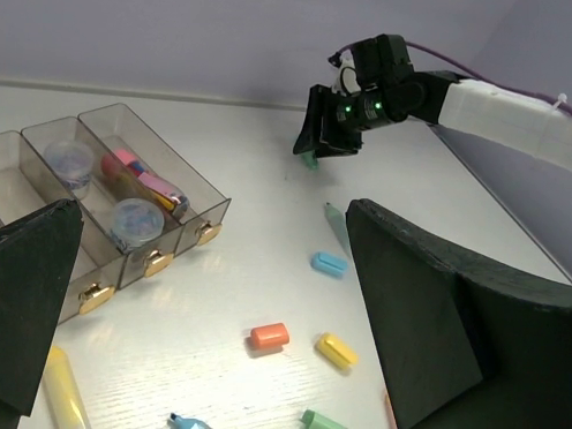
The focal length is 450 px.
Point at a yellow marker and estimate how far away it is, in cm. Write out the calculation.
Location: (331, 347)
Opposite edges: (321, 338), (351, 363)
Apparent size = √((351 - 321)² + (363 - 338)²) = 39 px
Physical size ≈ 4.1 cm
Depth = focal length × physical size / apparent size = 450 × 4.1 / 39 = 47.3 cm
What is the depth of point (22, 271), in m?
0.11
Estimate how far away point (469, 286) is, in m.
0.08
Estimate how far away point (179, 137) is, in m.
0.72
